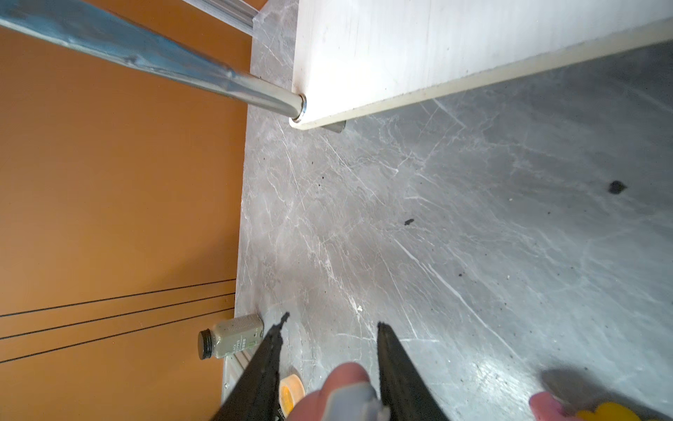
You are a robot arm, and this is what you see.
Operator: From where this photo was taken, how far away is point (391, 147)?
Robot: Close to 25.2 cm.
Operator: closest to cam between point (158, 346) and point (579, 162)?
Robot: That's point (579, 162).
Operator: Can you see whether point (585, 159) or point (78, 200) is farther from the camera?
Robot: Point (78, 200) is further.
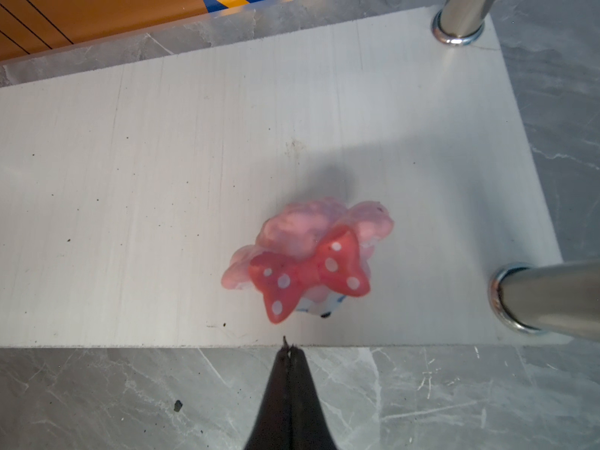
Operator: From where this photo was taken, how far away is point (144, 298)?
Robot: Close to 15.2 cm.
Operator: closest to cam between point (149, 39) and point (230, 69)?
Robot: That's point (230, 69).
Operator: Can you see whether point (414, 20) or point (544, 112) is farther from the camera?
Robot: Point (544, 112) is further.
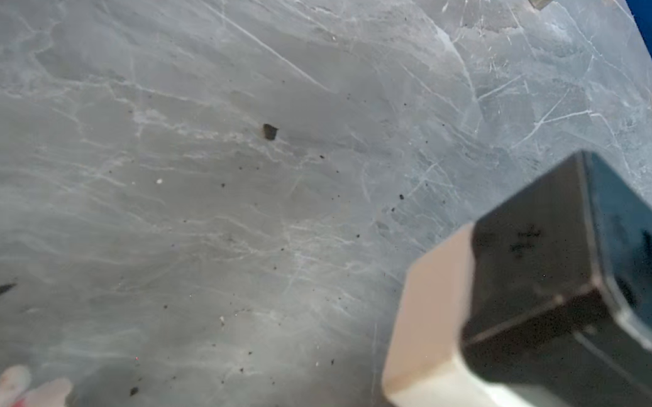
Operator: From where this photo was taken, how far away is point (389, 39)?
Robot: Close to 24.7 cm.
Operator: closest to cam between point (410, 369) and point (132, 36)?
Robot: That's point (410, 369).
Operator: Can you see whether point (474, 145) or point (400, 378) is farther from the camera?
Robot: Point (474, 145) is further.
